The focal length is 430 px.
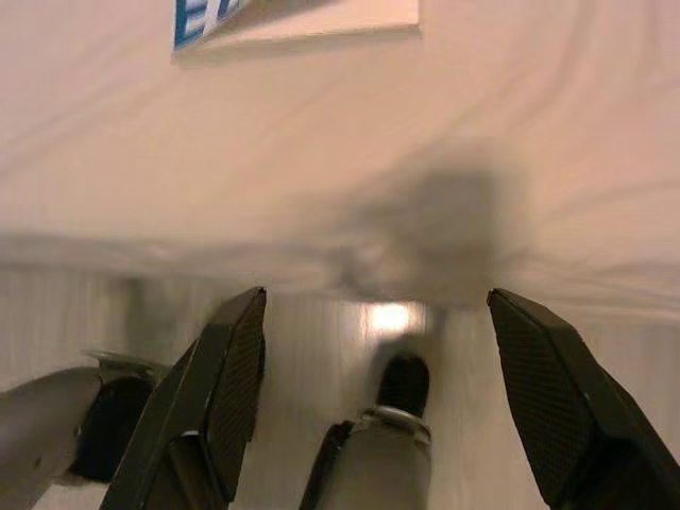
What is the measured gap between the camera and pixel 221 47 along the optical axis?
0.257m

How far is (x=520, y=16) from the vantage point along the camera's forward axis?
226 mm

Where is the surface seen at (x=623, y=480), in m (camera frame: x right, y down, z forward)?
(0.044, 0.036, 0.067)

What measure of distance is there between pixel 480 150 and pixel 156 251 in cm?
19.6

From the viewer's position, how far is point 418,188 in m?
0.226

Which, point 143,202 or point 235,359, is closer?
point 235,359

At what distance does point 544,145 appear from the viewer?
216 millimetres

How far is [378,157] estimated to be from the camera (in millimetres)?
231

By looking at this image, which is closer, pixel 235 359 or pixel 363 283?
pixel 235 359

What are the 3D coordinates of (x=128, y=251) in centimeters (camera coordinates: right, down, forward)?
(-13.1, 0.2, 26.7)

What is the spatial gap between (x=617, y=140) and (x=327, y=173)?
14.6 cm

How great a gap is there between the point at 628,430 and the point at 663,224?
0.597ft

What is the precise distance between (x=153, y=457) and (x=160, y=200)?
0.216 m

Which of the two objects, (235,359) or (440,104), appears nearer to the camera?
(235,359)

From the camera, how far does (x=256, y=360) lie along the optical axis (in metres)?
0.099

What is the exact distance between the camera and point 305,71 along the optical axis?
0.245 meters

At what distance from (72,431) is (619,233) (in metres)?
0.357

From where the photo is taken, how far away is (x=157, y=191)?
0.838 ft

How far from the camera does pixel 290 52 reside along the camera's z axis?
0.815ft

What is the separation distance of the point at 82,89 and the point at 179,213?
109mm

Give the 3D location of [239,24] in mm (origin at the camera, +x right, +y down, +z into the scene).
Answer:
(-59, -134, 257)
